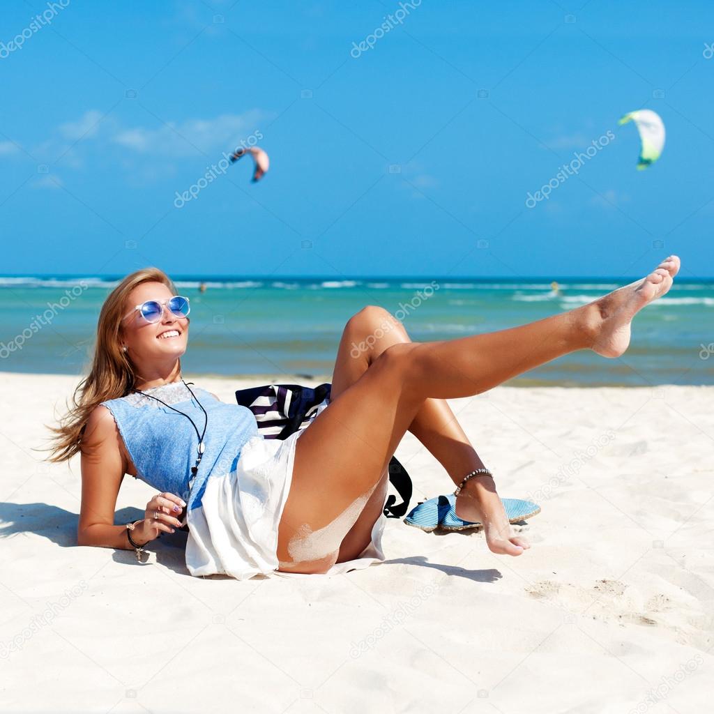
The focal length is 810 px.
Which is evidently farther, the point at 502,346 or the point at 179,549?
the point at 179,549

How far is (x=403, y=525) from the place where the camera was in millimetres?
3662

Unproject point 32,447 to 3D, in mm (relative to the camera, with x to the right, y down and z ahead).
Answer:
(-2022, 562, 5051)

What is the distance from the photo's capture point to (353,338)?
2.75 metres

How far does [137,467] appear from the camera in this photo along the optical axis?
288 centimetres

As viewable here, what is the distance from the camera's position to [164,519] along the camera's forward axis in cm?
263

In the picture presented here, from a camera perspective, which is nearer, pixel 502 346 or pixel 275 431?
pixel 502 346

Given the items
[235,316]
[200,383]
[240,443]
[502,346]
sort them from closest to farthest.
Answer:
[502,346]
[240,443]
[200,383]
[235,316]

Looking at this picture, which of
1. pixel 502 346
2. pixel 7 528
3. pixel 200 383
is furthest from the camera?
pixel 200 383

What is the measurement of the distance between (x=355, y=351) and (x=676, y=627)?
1351 mm

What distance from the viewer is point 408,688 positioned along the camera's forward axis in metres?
1.96

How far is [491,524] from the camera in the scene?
8.93 feet

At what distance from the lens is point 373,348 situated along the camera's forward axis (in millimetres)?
2734

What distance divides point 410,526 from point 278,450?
1.21 m

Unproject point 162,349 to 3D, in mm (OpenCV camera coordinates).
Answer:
(-737, -28, 3078)

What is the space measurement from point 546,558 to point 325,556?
3.14ft

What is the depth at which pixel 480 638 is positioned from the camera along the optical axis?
2.29 metres

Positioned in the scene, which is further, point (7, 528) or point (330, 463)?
point (7, 528)

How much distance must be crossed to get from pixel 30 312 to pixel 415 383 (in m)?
22.2

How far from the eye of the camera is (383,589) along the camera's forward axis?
2697mm

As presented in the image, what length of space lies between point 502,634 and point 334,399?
3.11 ft

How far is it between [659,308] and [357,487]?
75.7 ft

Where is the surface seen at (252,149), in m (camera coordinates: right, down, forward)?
(-1.52, -3.03, 11.85)
